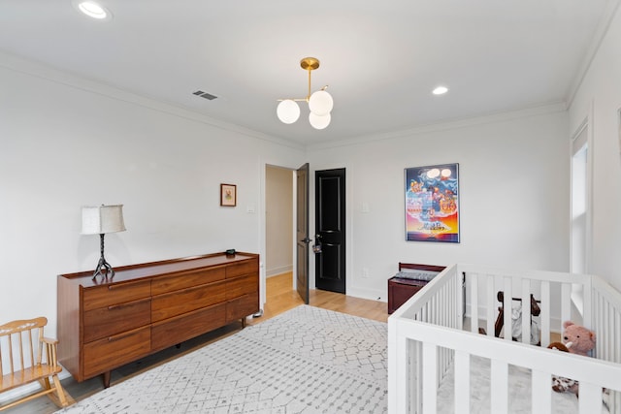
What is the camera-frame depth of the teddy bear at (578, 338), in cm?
162.6
